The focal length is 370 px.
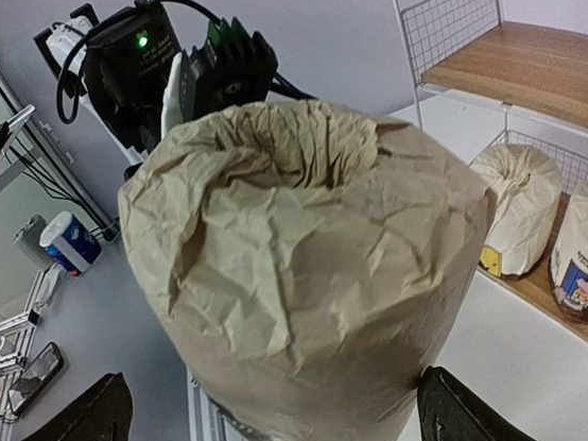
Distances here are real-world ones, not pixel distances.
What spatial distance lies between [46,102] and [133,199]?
70.5cm

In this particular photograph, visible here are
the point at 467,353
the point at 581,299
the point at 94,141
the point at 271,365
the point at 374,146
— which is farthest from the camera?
the point at 94,141

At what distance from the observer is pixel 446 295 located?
0.232ft

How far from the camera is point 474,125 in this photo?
2.080 feet

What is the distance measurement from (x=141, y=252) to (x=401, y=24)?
0.31 meters

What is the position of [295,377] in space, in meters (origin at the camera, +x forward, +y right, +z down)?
(0.066, 0.001, 0.030)

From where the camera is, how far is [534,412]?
11.21 inches

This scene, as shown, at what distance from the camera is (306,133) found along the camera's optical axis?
0.10 metres

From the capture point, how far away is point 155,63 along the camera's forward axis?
200mm

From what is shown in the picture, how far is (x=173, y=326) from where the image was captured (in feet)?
0.23

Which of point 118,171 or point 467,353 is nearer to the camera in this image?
point 467,353

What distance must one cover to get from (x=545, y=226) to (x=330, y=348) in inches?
14.82

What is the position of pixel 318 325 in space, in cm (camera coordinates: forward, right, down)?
(6.3, 0.4, 1.9)

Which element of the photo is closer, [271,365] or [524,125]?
[271,365]

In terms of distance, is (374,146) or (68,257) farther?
(68,257)

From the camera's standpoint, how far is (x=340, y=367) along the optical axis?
66 mm

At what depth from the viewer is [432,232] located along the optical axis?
2.68 inches

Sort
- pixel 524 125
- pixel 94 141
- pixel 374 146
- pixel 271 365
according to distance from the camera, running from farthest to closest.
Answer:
pixel 94 141, pixel 524 125, pixel 374 146, pixel 271 365

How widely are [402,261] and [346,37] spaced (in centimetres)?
70.4

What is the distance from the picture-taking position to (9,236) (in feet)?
3.16

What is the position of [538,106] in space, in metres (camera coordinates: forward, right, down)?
(0.231, 0.192, -0.086)

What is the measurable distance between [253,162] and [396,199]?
0.128ft

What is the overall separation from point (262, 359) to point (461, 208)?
1.96 inches
